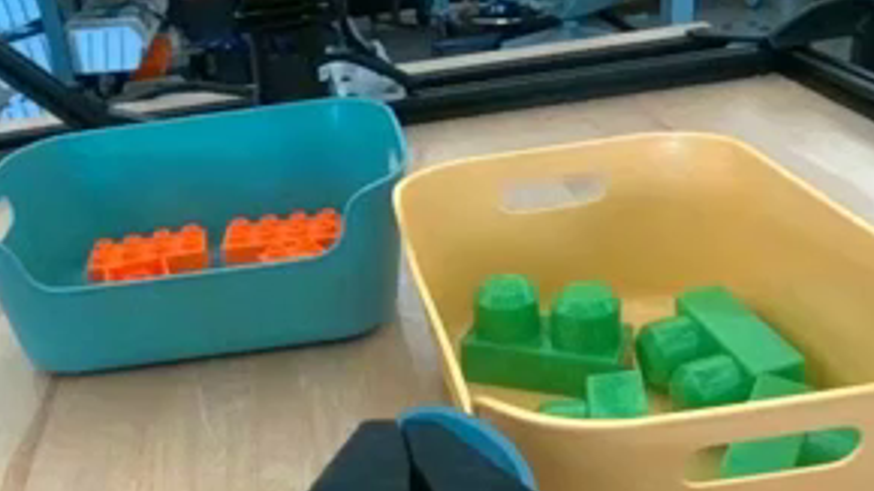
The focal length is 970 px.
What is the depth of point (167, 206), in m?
0.532
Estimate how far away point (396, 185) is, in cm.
40.2
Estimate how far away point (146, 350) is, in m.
0.432
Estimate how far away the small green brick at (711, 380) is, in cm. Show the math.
Real size ≈ 2.5 cm
Opposite edges: (669, 385), (747, 377)
Size in the image = √((747 - 669)² + (385 - 377)²) = 78 px
Distance from the camera = focal length × real size / size in the image = 970 × 2.5 / 78 = 31.1 cm
